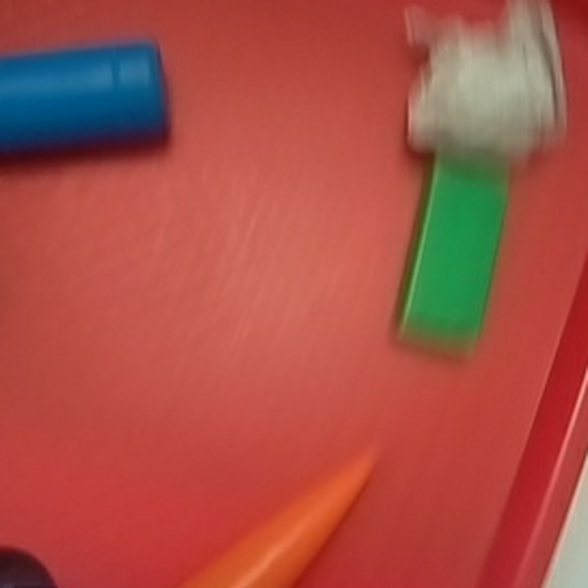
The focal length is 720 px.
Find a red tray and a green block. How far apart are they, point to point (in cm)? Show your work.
Red tray: pixel (176, 353), depth: about 26.5 cm
Green block: pixel (465, 195), depth: about 26.6 cm
Offset across the image: about 12.3 cm
Depth offset = 26.6 - 26.5 = 0.1 cm
Total distance = sqrt(offset across the image^2 + depth offset^2) = sqrt(12.3^2 + 0.1^2) = 12.3 cm
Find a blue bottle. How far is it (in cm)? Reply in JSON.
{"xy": [72, 98], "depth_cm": 24.5}
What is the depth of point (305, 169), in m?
0.28
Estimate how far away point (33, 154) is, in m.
0.27
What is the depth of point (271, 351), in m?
0.27
